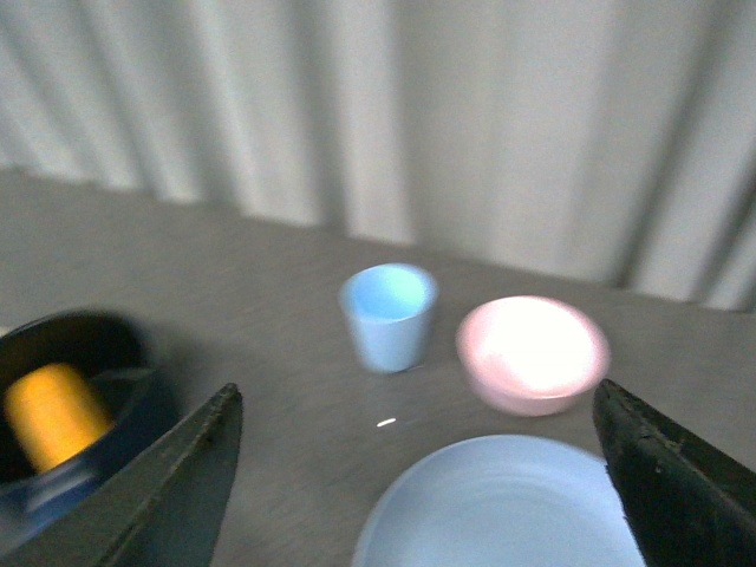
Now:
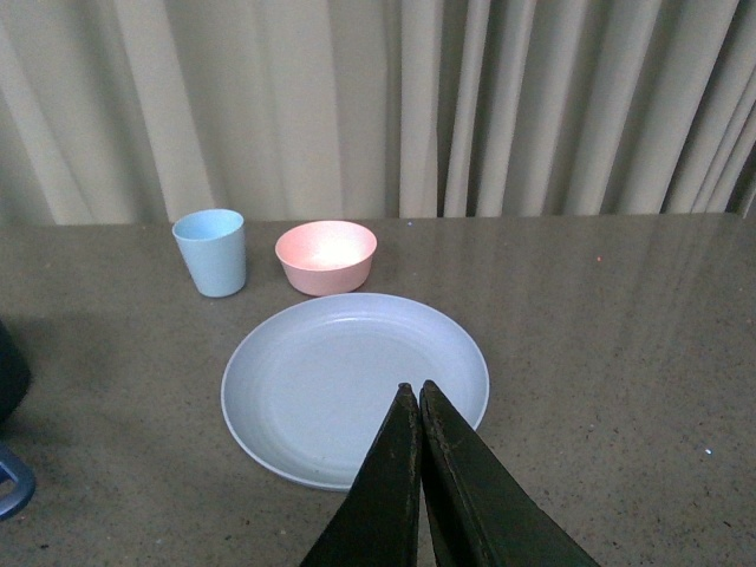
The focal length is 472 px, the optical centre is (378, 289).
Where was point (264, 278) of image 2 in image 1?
[445, 352]
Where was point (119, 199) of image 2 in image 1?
[308, 201]
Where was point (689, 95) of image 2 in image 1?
out of view
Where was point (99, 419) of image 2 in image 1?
[226, 525]
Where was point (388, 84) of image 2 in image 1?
[674, 119]
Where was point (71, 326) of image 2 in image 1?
[229, 366]
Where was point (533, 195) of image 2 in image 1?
out of view
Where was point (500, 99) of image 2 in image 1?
out of view
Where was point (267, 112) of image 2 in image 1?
[489, 134]
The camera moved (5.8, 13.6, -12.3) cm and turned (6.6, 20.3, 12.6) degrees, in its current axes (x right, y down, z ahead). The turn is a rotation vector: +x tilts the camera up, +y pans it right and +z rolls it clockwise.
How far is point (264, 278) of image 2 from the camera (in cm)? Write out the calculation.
Same point in image 1: (445, 352)
Lens distortion: small
Without the rotation = (445, 352) rotated by (-6.6, -20.3, -12.6) degrees = (296, 411)
Parallax in y = 411 - 278 = 133 px
Pixels from centre = 411 - 289 = 122 px
Depth = (focal length * move down - pixels from centre * move ahead) / parallax = (472 * 13.6 - 122 * (-12.3)) / 133 = (6419.2 - (-1500.6)) / 133 = 7919.8 / 133 = 59.5 cm
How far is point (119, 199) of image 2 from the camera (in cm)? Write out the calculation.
Same point in image 1: (308, 201)
Lens distortion: small
Without the rotation = (308, 201) rotated by (-6.6, -20.3, -12.6) degrees = (108, 288)
Parallax in y = 288 - 199 = 89 px
Pixels from centre = 288 - 289 = -1 px
Depth = (focal length * move down - pixels from centre * move ahead) / parallax = (472 * 13.6 - (-1) * (-12.3)) / 89 = (6419.2 - 12.3) / 89 = 6406.9 / 89 = 72.0 cm
